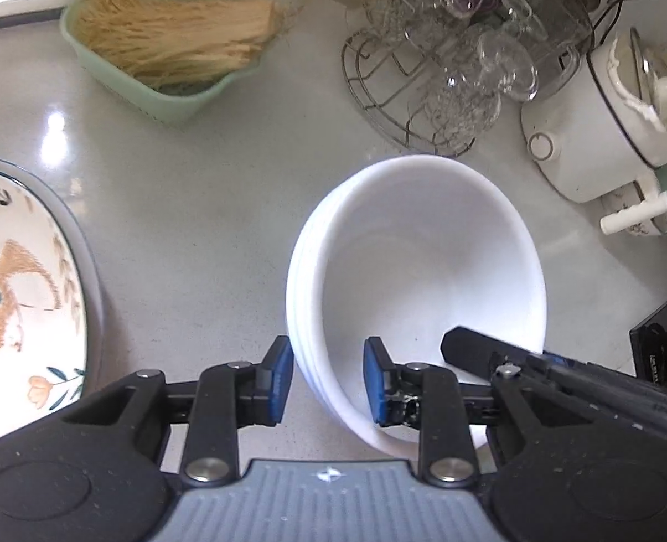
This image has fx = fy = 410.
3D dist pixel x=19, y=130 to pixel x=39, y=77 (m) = 0.052
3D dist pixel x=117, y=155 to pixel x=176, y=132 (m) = 0.049
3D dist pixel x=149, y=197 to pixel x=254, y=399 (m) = 0.212
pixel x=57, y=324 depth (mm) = 188
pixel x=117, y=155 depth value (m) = 0.260
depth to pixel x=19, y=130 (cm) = 22.8
